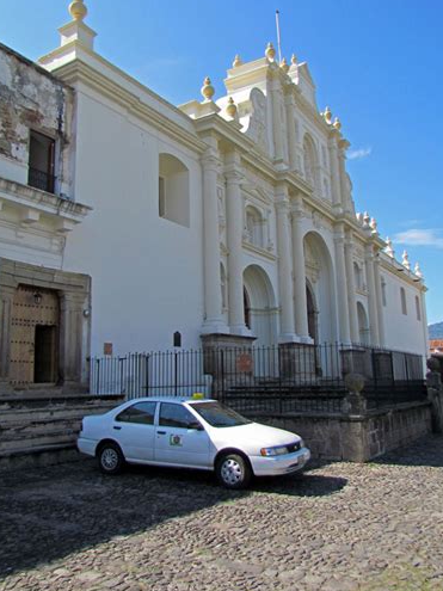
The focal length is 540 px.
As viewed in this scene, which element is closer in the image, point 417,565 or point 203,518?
point 417,565

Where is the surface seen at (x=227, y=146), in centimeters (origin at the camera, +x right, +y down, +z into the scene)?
(22, -542, 1968)

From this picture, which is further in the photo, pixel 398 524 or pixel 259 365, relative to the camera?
pixel 259 365

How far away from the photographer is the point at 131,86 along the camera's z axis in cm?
1573

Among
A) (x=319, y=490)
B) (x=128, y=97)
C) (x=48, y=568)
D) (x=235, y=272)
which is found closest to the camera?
(x=48, y=568)

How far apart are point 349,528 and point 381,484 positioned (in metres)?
2.49

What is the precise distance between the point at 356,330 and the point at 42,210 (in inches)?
821

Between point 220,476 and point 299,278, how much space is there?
1623 cm

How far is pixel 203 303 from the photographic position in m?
17.7

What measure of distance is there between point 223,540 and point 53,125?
10.8 meters

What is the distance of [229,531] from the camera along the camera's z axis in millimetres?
5582

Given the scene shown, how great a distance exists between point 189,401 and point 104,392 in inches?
207

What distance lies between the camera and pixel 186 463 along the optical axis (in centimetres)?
800

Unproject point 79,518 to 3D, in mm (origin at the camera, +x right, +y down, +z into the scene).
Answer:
(-1562, 2457, 6040)

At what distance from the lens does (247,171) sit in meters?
21.3

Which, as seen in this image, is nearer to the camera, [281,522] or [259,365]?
[281,522]

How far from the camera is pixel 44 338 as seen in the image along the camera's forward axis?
1270cm

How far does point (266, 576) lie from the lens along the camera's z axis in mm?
4349

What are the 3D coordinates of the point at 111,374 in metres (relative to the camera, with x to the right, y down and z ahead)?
(-2.73, 1.96, 13.62)

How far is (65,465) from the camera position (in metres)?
9.45

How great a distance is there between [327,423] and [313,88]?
77.2 feet

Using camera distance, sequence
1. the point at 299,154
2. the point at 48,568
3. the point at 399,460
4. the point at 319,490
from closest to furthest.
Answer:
the point at 48,568, the point at 319,490, the point at 399,460, the point at 299,154

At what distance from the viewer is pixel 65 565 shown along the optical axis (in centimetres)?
459
